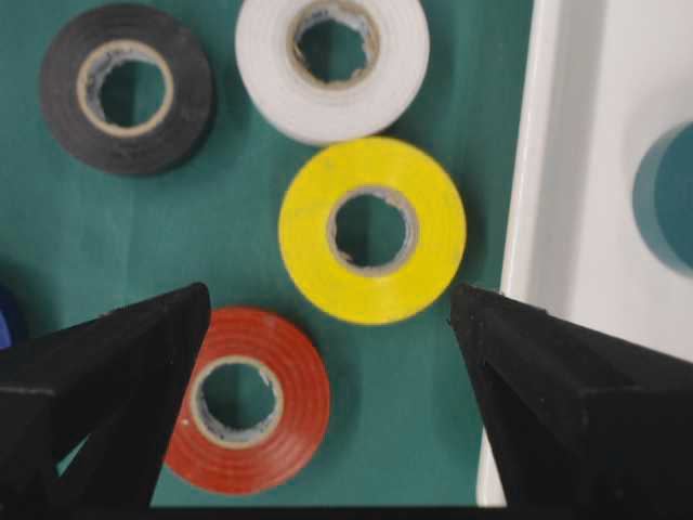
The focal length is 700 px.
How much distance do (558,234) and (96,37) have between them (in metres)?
0.198

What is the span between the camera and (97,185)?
0.284 metres

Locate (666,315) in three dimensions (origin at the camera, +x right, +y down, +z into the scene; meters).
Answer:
(0.137, 0.019, 0.296)

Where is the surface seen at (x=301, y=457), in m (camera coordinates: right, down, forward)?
(-0.016, 0.074, 0.276)

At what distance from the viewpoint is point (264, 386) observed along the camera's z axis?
28.8 centimetres

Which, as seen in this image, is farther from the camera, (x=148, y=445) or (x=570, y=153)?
(x=570, y=153)

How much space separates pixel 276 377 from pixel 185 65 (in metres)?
0.124

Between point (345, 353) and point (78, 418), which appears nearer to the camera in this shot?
point (78, 418)

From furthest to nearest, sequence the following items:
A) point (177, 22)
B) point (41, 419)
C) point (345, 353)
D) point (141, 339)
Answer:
1. point (345, 353)
2. point (177, 22)
3. point (141, 339)
4. point (41, 419)

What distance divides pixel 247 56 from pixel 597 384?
21.1cm

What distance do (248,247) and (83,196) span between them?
6.9 centimetres

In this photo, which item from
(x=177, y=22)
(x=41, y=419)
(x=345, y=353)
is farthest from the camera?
(x=345, y=353)

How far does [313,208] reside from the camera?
270 millimetres

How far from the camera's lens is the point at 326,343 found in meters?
0.291

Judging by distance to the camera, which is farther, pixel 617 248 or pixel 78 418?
pixel 617 248

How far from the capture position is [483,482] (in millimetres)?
260

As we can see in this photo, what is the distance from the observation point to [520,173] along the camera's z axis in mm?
247

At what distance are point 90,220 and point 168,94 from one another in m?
0.062

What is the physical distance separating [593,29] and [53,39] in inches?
8.38

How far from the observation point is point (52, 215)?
0.930ft

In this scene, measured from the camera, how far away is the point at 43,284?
0.285m

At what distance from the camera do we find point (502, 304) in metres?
0.126

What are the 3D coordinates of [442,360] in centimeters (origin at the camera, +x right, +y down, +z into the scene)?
(4.2, 3.8, 29.4)
